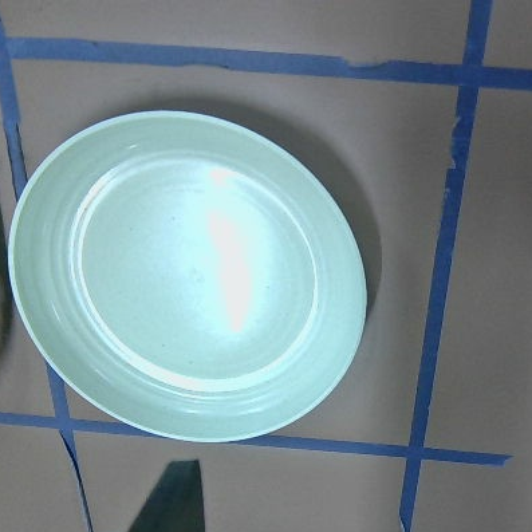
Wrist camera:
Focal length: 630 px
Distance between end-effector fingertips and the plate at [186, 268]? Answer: About 23.1 cm.
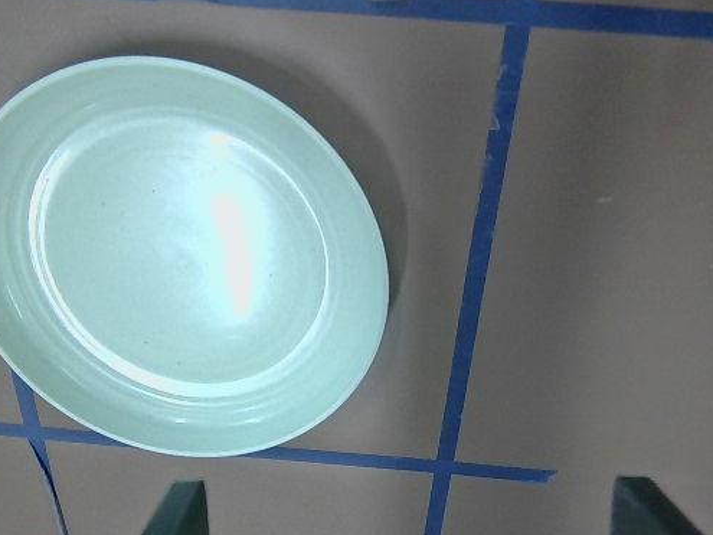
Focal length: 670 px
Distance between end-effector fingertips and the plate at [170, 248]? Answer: About 20.1 cm.
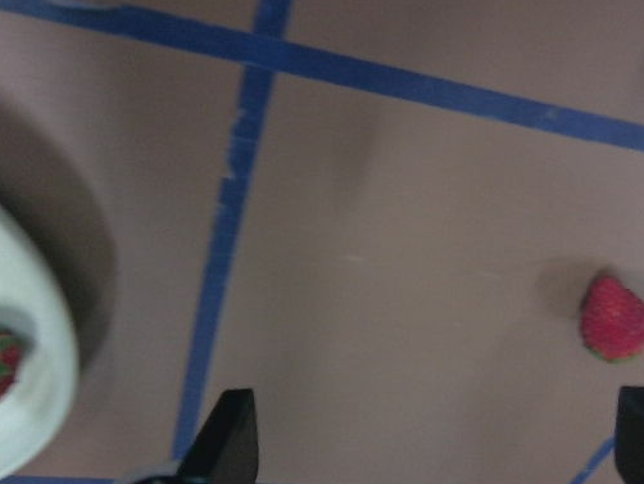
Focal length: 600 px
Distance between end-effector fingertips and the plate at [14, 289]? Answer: About 15.2 cm.
